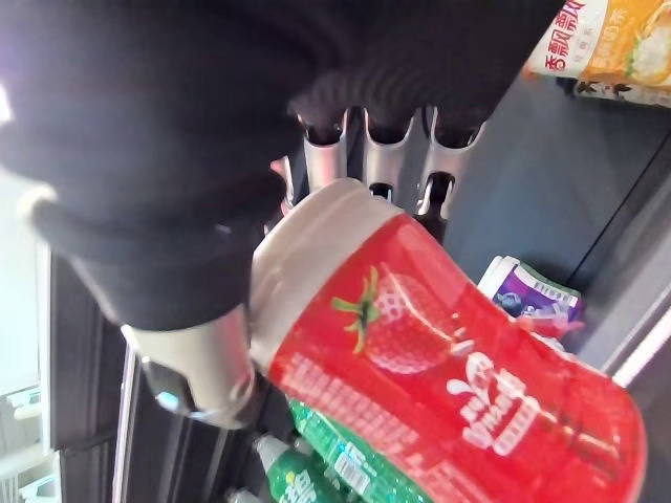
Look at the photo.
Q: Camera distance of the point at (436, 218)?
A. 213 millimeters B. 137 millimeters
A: B. 137 millimeters
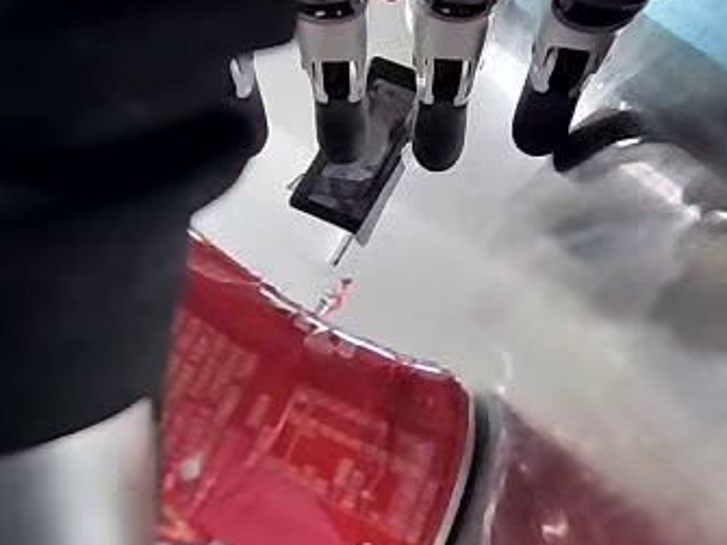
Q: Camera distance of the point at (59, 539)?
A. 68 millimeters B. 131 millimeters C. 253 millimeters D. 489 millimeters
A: A. 68 millimeters
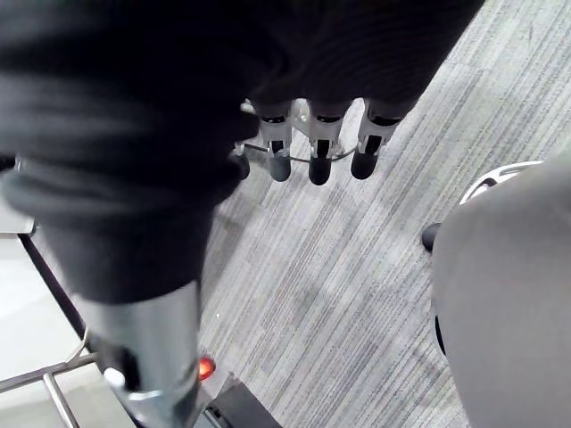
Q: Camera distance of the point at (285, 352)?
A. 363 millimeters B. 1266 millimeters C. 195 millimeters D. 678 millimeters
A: D. 678 millimeters
